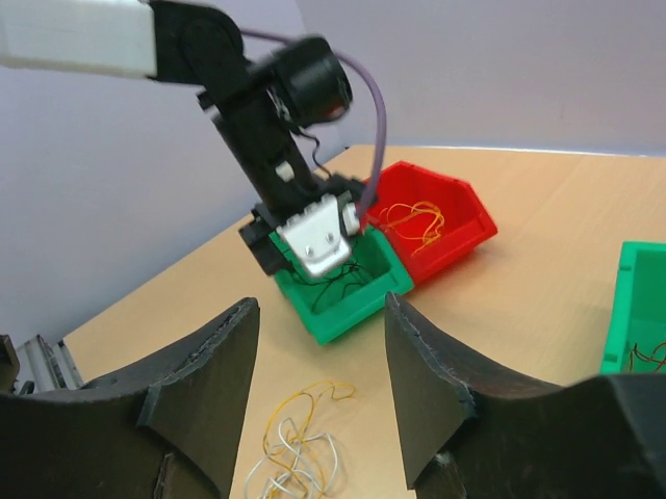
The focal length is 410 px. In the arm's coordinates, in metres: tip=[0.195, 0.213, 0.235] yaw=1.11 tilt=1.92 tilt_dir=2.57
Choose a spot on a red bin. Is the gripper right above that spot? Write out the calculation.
Red bin: at (408, 184)
Going straight down, the gripper lands: below the image
Offset right in the image: about 0.068 m
Offset up in the image: about 0.422 m
Image right, in the arm's axes = (cos(yaw), sin(yaw)) = (cos(1.11), sin(1.11)) = (0.445, 0.896)
Image up, in the arm's axes = (-sin(yaw), cos(yaw)) = (-0.896, 0.445)
Move = offset right * image right + offset up * image up = 0.068 * (0.445, 0.896) + 0.422 * (-0.896, 0.445) = (-0.348, 0.249) m
New position = tip + move = (0.195, 0.213) + (-0.348, 0.249) = (-0.153, 0.462) m
Distance to move = sqrt((-0.348)^2 + 0.249^2) = 0.428 m
Lined up (within 0.02 m)? 0.428 >= 0.02, so no
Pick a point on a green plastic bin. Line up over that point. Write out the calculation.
Green plastic bin: at (639, 307)
Going straight down, the gripper lands: below the image
Offset right in the image: about 0.209 m
Offset up in the image: about 0.152 m
Image right, in the arm's axes = (cos(yaw), sin(yaw)) = (cos(1.11), sin(1.11)) = (0.445, 0.896)
Image up, in the arm's axes = (-sin(yaw), cos(yaw)) = (-0.896, 0.445)
Move = offset right * image right + offset up * image up = 0.209 * (0.445, 0.896) + 0.152 * (-0.896, 0.445) = (-0.043, 0.255) m
New position = tip + move = (0.195, 0.213) + (-0.043, 0.255) = (0.152, 0.468) m
Distance to move = sqrt((-0.043)^2 + 0.255^2) = 0.259 m
Lined up already (within 0.02 m)? 0.259 >= 0.02, so no
